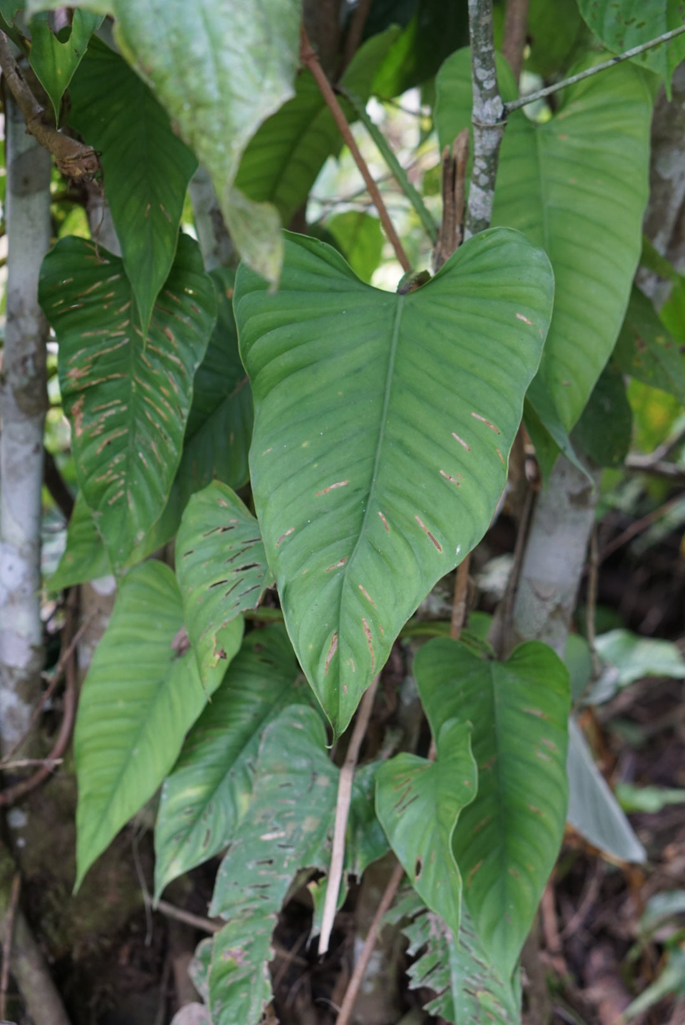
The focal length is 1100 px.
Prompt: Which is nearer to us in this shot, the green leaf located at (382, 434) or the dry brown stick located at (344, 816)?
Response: The green leaf.

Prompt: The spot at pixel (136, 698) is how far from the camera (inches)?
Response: 34.5 inches.

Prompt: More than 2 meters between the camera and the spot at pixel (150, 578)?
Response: No.

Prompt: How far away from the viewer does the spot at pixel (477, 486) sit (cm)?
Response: 64.3 centimeters.

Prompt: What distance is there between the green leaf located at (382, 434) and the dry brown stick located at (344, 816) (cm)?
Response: 30.8 centimeters.

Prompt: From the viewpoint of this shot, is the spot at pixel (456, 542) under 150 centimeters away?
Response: Yes.

